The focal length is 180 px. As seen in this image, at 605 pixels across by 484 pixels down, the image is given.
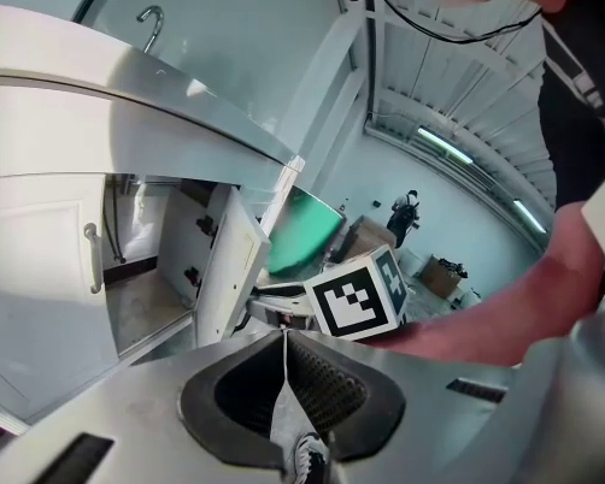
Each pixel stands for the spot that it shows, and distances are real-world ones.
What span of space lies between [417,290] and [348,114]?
360.4 centimetres

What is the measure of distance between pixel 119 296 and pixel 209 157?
1.747 ft

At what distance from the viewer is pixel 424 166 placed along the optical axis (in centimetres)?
369.4

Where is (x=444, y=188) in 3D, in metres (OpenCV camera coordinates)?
(3.329, -1.233, 3.674)

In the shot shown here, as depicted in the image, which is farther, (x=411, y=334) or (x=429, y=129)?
(x=429, y=129)

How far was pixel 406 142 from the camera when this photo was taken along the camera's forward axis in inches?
138.90

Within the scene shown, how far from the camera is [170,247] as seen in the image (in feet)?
1.66

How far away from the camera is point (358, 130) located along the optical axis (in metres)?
3.31

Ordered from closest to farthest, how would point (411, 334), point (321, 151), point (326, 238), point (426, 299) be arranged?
1. point (411, 334)
2. point (326, 238)
3. point (321, 151)
4. point (426, 299)

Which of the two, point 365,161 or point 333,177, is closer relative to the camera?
point 333,177

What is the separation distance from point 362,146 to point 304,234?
3.90 metres

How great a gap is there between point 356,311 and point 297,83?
177.7 cm

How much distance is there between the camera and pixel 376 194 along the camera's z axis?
13.472 ft

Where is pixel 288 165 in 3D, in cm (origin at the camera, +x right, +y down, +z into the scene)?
(-4.3, -25.6, 57.8)

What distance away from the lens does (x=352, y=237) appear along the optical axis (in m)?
2.14

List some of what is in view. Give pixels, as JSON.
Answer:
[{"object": "small metal handle", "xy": [97, 263]}]

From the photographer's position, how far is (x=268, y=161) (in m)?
0.47

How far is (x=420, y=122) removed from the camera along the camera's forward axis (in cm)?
279.3
